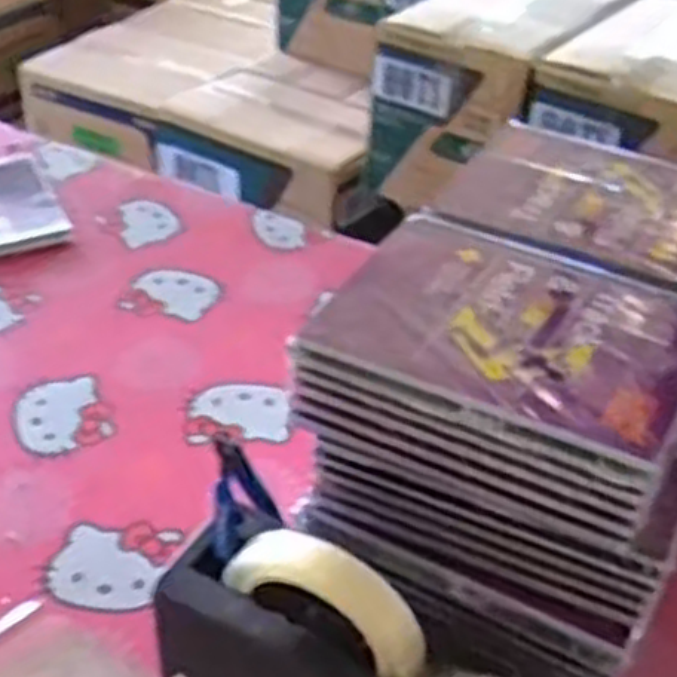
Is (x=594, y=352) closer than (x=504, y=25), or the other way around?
(x=594, y=352)

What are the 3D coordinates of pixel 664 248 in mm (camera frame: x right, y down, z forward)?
(196, -54, 646)

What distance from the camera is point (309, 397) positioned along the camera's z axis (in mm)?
584

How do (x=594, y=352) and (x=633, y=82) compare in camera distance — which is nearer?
(x=594, y=352)

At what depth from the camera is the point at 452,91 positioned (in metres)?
1.620

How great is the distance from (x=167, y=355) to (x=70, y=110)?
5.138ft

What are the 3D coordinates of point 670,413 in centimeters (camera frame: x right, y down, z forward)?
(17.5, 4.0, 56.2)

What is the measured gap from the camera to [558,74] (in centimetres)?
152.1

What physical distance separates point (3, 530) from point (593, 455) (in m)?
0.385

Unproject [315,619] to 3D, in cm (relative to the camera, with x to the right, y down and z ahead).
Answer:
(-1.1, 13.9, 51.8)

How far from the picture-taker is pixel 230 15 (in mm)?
2643

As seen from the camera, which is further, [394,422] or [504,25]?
[504,25]

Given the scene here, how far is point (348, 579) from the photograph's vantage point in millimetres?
499

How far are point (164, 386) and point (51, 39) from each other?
6.826ft

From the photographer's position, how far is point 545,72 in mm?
1533

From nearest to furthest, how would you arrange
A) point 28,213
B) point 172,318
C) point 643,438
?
point 643,438 < point 172,318 < point 28,213

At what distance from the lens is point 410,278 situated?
24.17 inches

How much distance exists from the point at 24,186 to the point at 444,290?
563 millimetres

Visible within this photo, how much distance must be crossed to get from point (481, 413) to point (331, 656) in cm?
14.1

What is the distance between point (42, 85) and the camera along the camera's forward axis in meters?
2.259

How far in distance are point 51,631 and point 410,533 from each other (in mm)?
218

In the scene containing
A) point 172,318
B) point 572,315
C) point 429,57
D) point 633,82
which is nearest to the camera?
point 572,315

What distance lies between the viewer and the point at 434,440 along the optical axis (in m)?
0.555
